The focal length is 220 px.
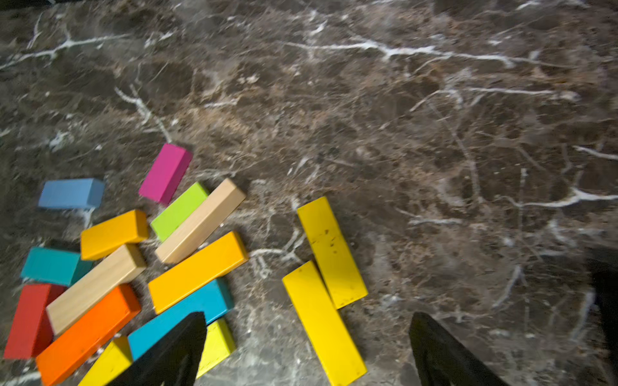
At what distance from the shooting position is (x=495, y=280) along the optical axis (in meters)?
0.190

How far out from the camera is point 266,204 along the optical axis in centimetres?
22.9

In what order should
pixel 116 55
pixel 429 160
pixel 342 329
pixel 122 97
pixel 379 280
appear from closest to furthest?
pixel 342 329, pixel 379 280, pixel 429 160, pixel 122 97, pixel 116 55

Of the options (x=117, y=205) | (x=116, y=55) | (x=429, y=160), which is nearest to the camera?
(x=429, y=160)

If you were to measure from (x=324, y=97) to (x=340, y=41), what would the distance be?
0.273ft

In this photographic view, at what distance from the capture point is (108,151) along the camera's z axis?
26.8 centimetres

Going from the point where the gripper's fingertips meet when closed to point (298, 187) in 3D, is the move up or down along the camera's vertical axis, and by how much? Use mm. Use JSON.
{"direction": "up", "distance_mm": 62}

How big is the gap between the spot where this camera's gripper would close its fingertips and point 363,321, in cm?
12.0

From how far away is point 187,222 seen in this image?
0.669 feet

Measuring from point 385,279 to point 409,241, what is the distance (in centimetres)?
4.0

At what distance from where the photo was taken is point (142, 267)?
0.719ft

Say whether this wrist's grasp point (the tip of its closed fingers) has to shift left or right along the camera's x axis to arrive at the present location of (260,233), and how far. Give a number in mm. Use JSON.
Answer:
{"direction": "left", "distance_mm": 47}

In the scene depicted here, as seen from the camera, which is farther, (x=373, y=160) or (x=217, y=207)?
(x=373, y=160)

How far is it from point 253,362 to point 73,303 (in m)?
0.183

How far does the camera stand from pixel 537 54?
0.804ft

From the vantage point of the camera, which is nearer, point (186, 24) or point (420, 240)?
point (420, 240)

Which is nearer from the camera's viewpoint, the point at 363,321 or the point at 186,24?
the point at 363,321

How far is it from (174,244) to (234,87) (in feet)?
0.617

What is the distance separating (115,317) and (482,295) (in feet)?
1.088

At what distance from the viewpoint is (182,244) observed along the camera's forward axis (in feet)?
0.662

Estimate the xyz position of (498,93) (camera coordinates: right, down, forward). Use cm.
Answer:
(21.0, -10.7, 23.7)

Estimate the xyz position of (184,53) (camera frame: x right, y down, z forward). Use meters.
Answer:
(-0.167, -0.187, 0.299)

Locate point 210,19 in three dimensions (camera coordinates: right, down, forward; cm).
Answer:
(-13.8, -24.1, 31.3)

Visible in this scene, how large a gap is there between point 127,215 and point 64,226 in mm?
93

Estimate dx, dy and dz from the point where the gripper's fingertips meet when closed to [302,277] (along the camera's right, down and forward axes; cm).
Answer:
(-0.4, 1.5, 9.8)

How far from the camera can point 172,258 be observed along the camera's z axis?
202 millimetres

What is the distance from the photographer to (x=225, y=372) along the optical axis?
19.2 centimetres
